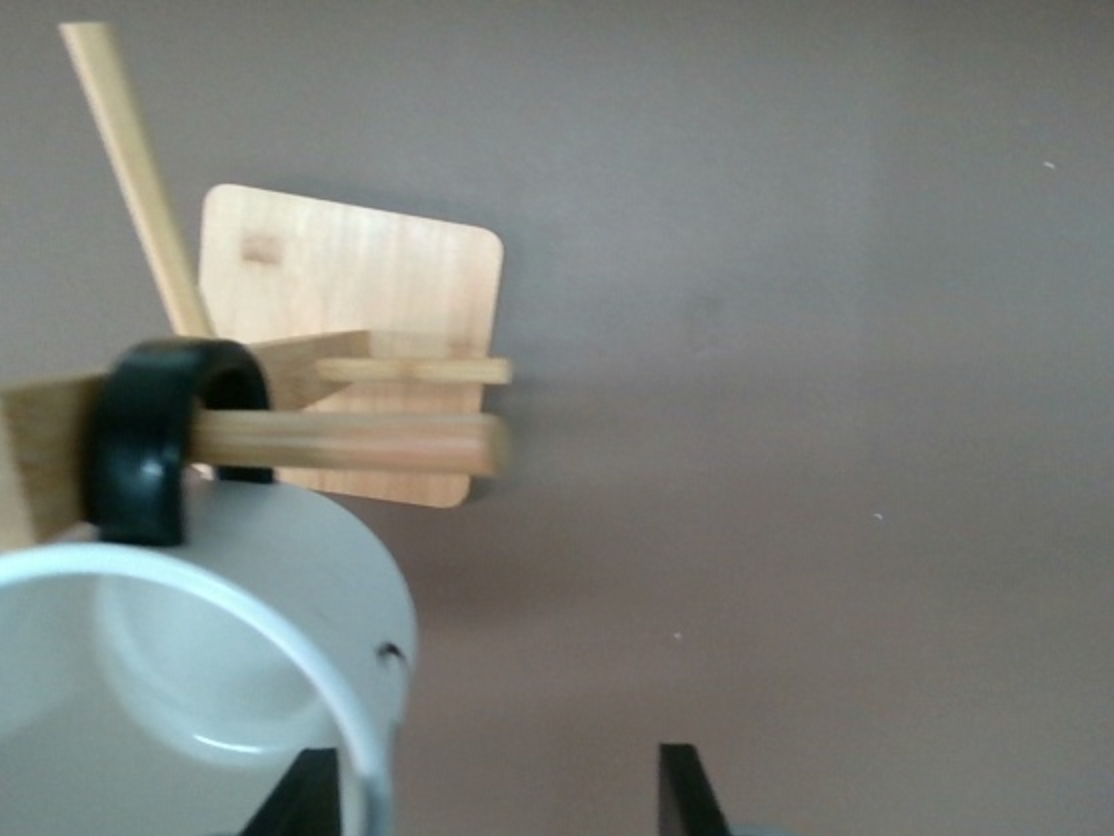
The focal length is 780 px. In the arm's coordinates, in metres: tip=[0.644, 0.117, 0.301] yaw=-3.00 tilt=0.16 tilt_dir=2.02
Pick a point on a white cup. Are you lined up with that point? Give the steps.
White cup: pixel (111, 701)
Going straight down, the gripper lands at: (508, 473)
Gap right in the picture: about -0.099 m
Gap up in the picture: about 0.003 m
Picture right, in the arm's axes = (cos(yaw), sin(yaw)) = (cos(-3.00), sin(-3.00)) = (-0.990, -0.141)
Picture up, in the arm's axes = (-sin(yaw), cos(yaw)) = (0.141, -0.990)
Move = gap right * picture right + gap up * picture up = -0.099 * (-0.990, -0.141) + 0.003 * (0.141, -0.990) = (0.098, 0.011) m
Target = tip + move = (0.644, 0.117) + (0.098, 0.011) = (0.742, 0.128) m
Distance to move = sqrt(0.098^2 + 0.011^2) = 0.099 m
Lined up (within 0.02 m)? 0.099 >= 0.02, so no
